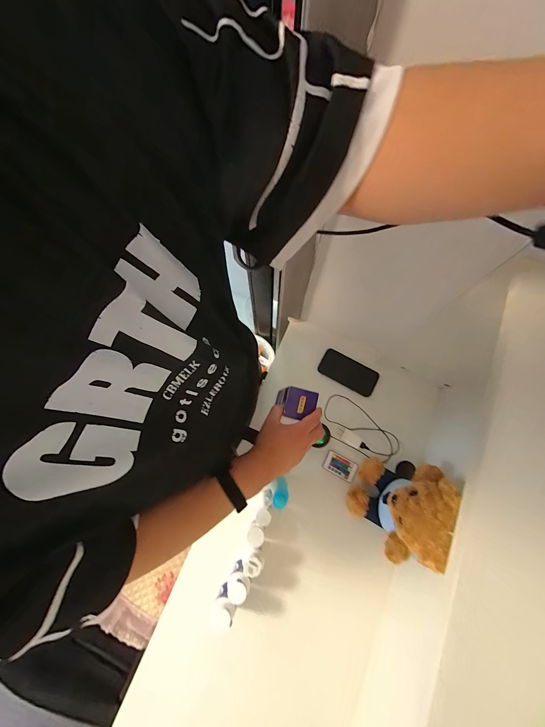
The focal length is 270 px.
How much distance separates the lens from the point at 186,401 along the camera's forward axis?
31.9cm

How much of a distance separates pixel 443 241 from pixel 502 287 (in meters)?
0.12

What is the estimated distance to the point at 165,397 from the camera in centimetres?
29.3

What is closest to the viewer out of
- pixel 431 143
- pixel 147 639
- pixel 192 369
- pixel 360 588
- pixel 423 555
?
pixel 431 143

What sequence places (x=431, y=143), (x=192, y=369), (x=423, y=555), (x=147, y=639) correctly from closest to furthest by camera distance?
(x=431, y=143)
(x=192, y=369)
(x=423, y=555)
(x=147, y=639)

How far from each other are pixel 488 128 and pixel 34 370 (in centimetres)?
33.8

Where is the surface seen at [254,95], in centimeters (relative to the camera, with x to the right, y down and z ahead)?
(-1.4, -20.0, 20.5)

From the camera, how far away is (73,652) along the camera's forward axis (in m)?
0.83

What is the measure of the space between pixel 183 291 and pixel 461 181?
0.794ft

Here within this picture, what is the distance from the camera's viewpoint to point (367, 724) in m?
0.58

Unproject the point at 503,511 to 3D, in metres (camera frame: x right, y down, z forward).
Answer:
(0.440, 0.282, 0.523)

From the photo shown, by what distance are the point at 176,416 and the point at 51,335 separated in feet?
0.50

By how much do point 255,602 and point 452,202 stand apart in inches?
33.32

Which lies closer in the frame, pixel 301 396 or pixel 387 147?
pixel 387 147

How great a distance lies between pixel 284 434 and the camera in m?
0.48

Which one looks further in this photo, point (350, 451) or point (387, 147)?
point (350, 451)

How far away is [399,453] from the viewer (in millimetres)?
724

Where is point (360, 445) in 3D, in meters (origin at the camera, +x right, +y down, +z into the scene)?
(0.234, 0.216, 0.729)

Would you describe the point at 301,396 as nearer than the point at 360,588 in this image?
Yes

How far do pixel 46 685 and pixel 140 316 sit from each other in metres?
1.17

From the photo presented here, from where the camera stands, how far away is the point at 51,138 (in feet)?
0.53

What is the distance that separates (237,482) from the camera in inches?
16.18

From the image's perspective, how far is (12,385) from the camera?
182 mm
